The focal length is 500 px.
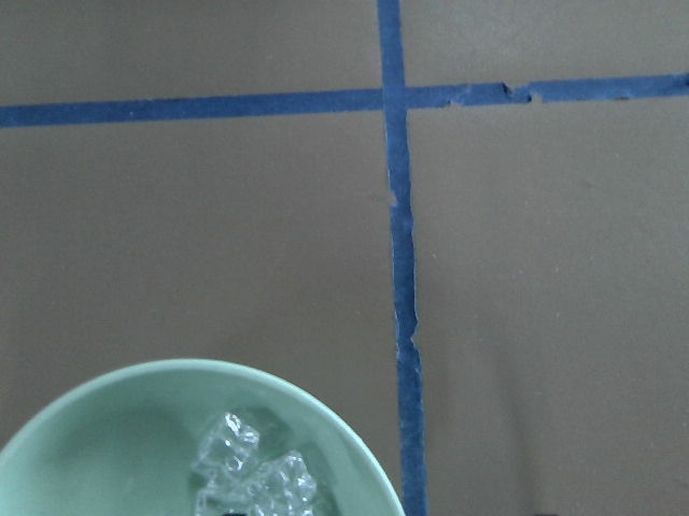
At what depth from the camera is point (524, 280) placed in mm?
207

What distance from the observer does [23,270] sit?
0.210 m

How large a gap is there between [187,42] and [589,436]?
0.782 feet

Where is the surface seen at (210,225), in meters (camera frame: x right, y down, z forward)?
(-0.057, -0.013, 0.211)

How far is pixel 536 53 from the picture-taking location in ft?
0.716

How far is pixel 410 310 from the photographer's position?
0.206 meters

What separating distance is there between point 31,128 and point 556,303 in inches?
9.32

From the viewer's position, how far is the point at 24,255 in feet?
0.690

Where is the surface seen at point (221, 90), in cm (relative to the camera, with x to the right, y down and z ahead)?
(-5.4, -7.3, 21.8)

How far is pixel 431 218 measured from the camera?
0.210m

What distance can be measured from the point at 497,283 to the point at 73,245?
17.9 centimetres

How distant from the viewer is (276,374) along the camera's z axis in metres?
0.204

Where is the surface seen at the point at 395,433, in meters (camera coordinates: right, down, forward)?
(0.020, 0.072, 0.201)

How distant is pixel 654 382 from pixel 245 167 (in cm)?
19.1

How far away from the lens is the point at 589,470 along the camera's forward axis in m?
0.199

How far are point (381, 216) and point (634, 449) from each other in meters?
0.139

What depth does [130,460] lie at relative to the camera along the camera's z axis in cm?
18.8
